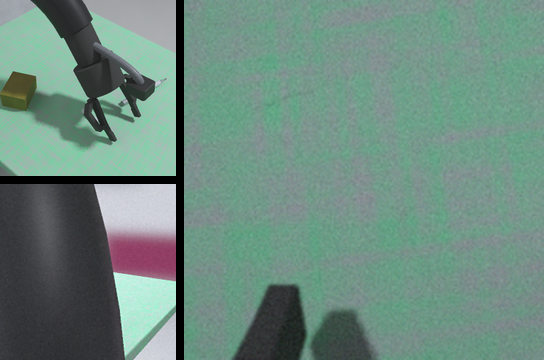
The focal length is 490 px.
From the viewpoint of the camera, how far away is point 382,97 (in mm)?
134

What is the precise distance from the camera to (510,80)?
127 mm

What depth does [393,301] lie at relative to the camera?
0.120 metres

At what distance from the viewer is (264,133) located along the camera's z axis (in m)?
0.139

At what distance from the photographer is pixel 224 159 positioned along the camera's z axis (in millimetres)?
139

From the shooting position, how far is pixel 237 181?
5.39 inches

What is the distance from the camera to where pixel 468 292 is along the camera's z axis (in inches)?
4.60

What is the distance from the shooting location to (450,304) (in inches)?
4.62
